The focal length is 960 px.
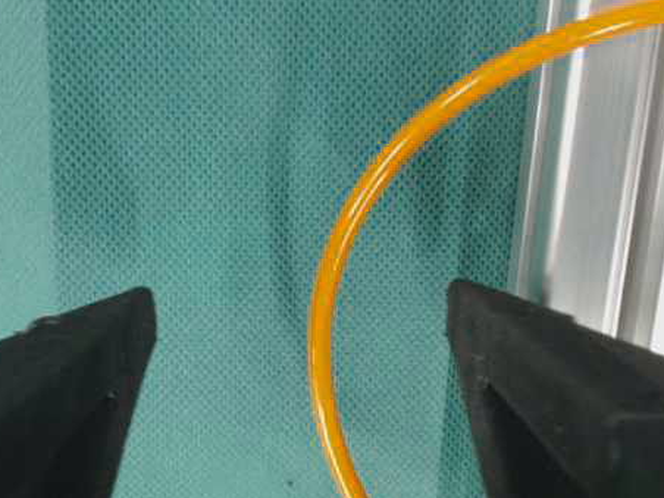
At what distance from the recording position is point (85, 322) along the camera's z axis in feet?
0.427

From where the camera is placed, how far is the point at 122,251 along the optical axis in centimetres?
19.3

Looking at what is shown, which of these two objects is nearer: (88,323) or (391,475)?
(88,323)

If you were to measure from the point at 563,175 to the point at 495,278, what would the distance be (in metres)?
0.036

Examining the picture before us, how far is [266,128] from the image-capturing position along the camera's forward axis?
18.5 centimetres

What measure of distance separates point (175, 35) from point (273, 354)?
0.068 m

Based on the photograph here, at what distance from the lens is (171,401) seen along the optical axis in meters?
0.204

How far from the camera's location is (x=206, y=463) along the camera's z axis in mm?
209

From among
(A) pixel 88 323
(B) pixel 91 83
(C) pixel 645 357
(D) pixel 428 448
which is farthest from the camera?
(D) pixel 428 448

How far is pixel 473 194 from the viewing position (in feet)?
0.622

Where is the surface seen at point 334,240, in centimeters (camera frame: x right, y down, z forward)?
(0.0, -0.2, 18.4)

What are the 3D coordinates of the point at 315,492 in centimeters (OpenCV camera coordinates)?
(-0.4, 5.4, 21.1)

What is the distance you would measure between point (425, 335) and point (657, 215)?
2.15 inches

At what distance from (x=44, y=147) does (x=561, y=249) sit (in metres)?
0.100

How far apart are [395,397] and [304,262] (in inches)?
1.41

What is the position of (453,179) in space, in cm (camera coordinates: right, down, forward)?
(2.4, -1.4, 18.9)

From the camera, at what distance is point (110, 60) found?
0.182 meters

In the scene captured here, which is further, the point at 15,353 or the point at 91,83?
the point at 91,83

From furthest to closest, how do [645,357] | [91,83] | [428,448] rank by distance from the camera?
[428,448] > [91,83] > [645,357]

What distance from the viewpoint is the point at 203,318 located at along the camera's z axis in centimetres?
19.8

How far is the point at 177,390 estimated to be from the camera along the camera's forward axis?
20.3 centimetres

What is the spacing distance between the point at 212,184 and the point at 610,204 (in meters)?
0.075

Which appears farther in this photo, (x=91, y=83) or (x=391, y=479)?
(x=391, y=479)
